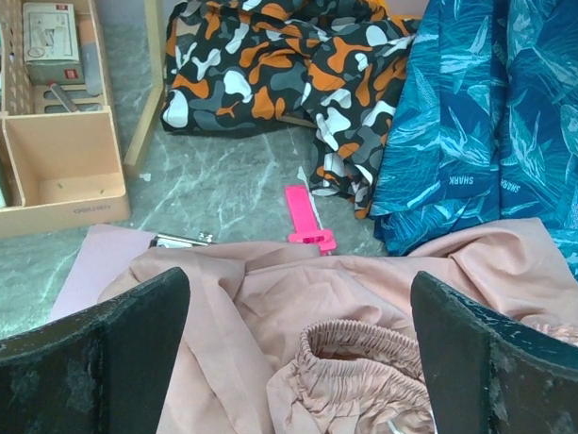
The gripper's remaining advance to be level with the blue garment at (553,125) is 10.7 in.
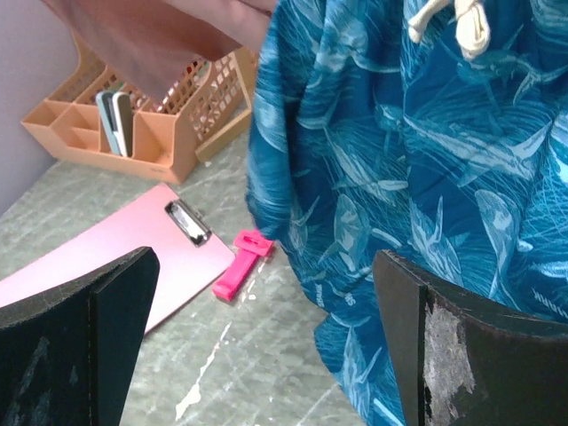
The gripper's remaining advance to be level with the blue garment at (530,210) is 2.5 in.
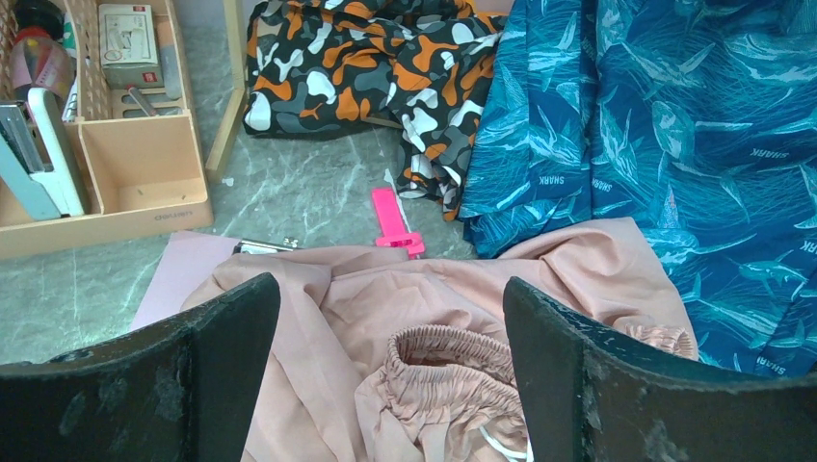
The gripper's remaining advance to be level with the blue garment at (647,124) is 10.8 in.
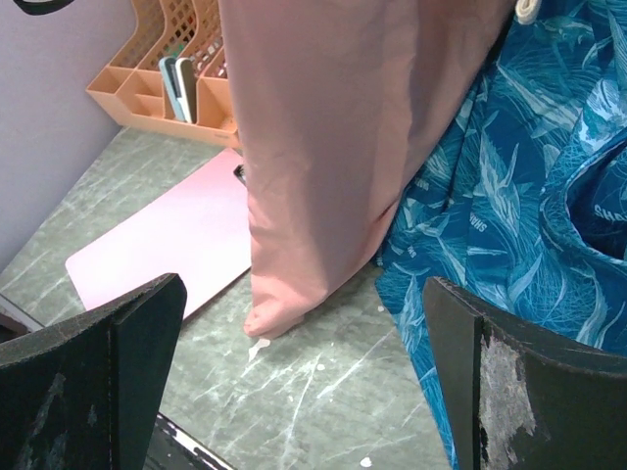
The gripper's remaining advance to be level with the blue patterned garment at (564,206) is 3.1 in.
